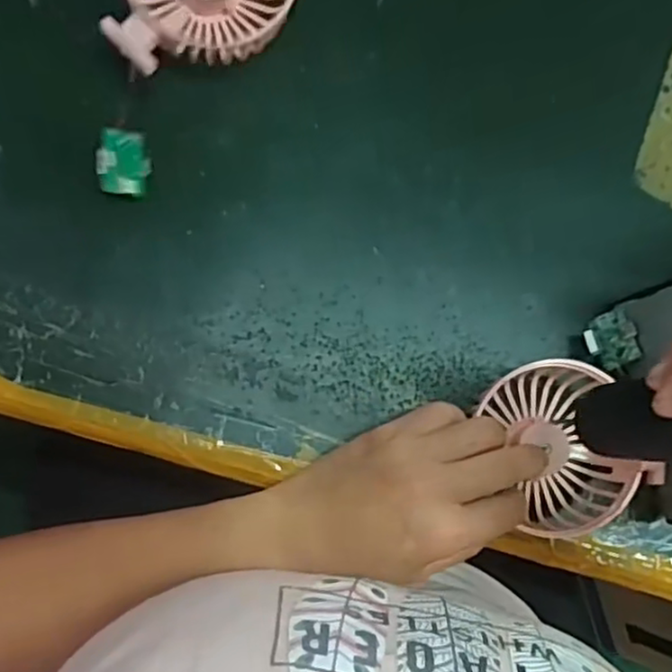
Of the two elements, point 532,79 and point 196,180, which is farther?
point 532,79

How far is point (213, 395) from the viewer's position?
35.5 centimetres

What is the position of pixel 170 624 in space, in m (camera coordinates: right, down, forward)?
(-0.066, 0.115, 0.250)

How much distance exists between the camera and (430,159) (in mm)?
392

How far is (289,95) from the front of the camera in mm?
385

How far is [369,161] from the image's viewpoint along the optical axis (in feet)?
1.269

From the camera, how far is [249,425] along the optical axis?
355 mm

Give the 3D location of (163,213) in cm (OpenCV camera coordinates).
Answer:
(-9.2, -6.1, 36.4)

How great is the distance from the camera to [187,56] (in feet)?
1.202

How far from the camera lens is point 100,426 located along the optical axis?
13.41 inches

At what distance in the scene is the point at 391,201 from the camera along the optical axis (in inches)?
15.19

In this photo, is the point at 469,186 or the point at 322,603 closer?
the point at 322,603

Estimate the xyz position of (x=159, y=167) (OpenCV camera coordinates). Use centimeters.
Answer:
(-9.3, -8.4, 36.6)

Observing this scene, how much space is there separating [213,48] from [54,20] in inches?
3.29

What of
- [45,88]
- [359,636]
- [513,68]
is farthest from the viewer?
[513,68]

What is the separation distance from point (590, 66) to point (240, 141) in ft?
0.652

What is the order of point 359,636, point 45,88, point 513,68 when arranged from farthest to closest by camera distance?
1. point 513,68
2. point 45,88
3. point 359,636

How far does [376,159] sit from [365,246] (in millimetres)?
47

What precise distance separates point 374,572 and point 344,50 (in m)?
0.274

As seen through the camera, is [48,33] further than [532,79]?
No

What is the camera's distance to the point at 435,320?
382 mm

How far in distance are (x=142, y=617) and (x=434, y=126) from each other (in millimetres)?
293

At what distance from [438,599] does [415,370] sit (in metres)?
0.128
